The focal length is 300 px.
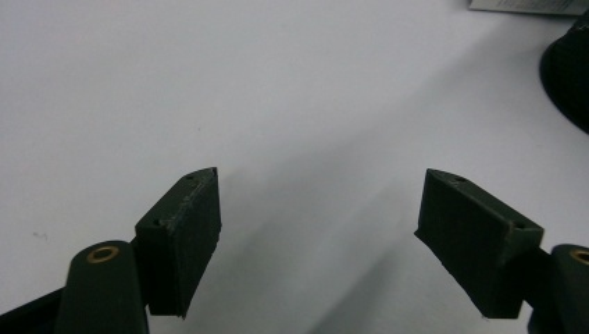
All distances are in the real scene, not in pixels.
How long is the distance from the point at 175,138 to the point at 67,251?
6.4cm

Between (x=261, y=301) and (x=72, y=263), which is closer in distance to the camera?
(x=72, y=263)

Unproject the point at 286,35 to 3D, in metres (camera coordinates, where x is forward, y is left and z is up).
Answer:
(0.177, 0.005, 0.077)

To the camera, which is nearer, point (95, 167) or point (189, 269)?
point (189, 269)

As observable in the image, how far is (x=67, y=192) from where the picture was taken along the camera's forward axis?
0.132 m

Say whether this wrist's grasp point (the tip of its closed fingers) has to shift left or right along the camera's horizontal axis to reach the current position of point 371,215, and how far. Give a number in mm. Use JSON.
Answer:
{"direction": "right", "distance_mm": 23}

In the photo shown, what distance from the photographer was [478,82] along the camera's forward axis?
0.531 ft

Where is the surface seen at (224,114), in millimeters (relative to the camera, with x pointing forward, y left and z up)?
(151, 35, 26)

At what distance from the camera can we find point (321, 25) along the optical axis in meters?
0.181

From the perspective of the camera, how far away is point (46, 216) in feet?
0.417

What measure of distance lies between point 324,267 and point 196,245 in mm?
59

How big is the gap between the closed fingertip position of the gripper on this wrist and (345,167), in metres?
0.029

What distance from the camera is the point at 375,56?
0.558 ft

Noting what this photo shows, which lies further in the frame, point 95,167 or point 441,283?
point 95,167

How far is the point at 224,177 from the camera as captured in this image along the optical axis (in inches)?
5.35

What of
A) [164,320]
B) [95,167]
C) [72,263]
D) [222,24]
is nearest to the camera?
[72,263]

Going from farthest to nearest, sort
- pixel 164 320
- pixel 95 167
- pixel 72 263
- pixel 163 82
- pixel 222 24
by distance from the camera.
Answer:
pixel 222 24, pixel 163 82, pixel 95 167, pixel 164 320, pixel 72 263

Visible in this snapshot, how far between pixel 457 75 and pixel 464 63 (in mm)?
11

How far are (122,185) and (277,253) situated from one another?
0.075 m

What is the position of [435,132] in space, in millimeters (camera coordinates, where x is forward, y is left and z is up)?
(147, -69, 17)

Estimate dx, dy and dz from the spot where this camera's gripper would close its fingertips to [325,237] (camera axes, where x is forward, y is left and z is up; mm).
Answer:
(11, -3, -21)

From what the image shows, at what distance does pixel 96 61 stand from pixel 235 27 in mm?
80

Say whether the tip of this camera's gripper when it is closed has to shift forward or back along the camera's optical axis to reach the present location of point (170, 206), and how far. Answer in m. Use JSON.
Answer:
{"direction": "back", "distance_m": 0.042}

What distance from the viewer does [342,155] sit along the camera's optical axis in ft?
0.464

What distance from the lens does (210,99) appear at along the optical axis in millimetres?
155

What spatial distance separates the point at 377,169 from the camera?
0.138m

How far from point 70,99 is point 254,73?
0.096 metres
